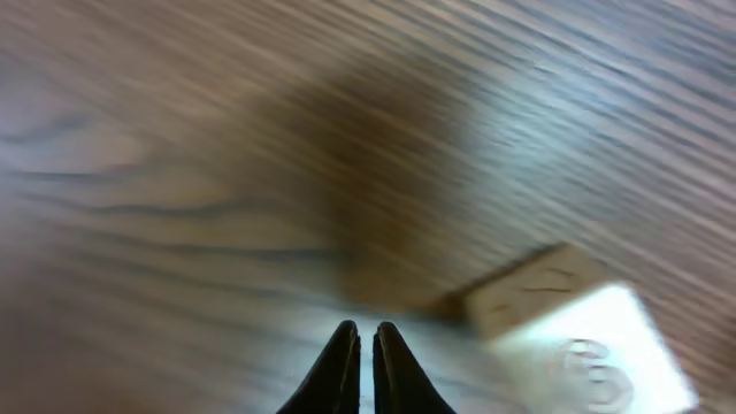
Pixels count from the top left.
Say the depth of the spot at pixel <616, 239>. [centimeters] Just the number.
=> 9.9
What's nearer the camera in this picture, the blurred pale block at <575, 328> or the spot at pixel <331, 281>?
=> blurred pale block at <575, 328>
The spot at pixel <682, 156> is how far from the camera (centimeters)? Just the number.
=> 9.3
